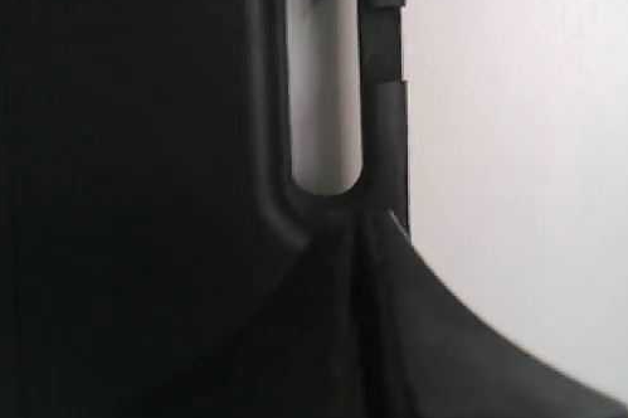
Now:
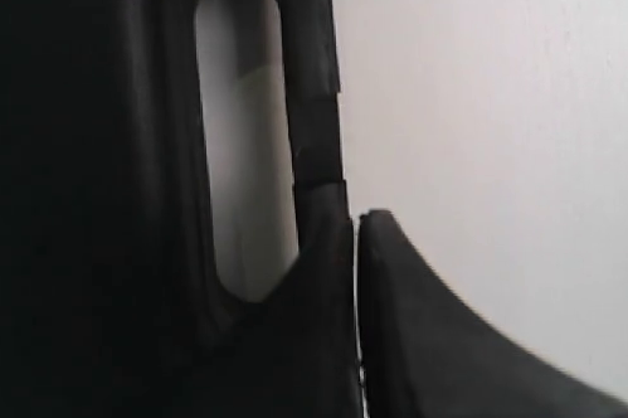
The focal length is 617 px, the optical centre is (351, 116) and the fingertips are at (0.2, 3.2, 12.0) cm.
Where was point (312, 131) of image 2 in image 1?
[380, 39]
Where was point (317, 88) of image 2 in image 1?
out of view
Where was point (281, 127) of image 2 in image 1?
[349, 48]
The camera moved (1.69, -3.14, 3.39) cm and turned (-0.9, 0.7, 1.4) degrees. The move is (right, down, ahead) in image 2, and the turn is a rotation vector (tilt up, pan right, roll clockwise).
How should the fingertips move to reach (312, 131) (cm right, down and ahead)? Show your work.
In image 1: (380, 39)
Lens distortion: small
Corrected for the turn = (380, 39) rotated by (0.9, -0.7, -1.4) degrees = (370, 29)
Disparity in y = 29 − 131 = -102 px
Pixels from centre = 29 − 116 = -87 px
Depth = (focal length × move down − pixels from centre × move ahead) ÷ disparity = (617 × (-3.14) − (-87) × 3.39) ÷ (-102) = (-1937.38 − (-294.93)) ÷ (-102) = -1642.45 ÷ (-102) = 16.1 cm
Right of the camera = (x − centre x) × depth ÷ focal length = (312 − 351) × 16.1 ÷ 617 = -1.0 cm
Down from the camera = (y − centre y) × depth ÷ focal length = (131 − 116) × 16.1 ÷ 617 = 0.4 cm
Offset = (right, down, depth) − fingertips = (-1.0, 0.4, 16.1) − (0.2, 3.2, 12.0) = (-1.2, -2.8, 4.1) cm
If I closed now, would that point be between the fingertips? no
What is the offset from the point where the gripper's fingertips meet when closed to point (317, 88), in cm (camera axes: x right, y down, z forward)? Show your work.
In image 1: out of view, so can't triangulate
Depth by eye ≈ 15.3 cm
Right of the camera = (x − centre x) × depth ÷ focal length = (317 − 351) × 15.3 ÷ 617 = -0.8 cm
Down from the camera = (y − centre y) × depth ÷ focal length = (88 − 116) × 15.3 ÷ 617 = -0.7 cm
Offset = (right, down, depth) − fingertips = (-0.8, -0.7, 15.3) − (0.2, 3.2, 12.0) = (-1.0, -3.9, 3.3) cm
If I closed now, would that point be between the fingertips? no
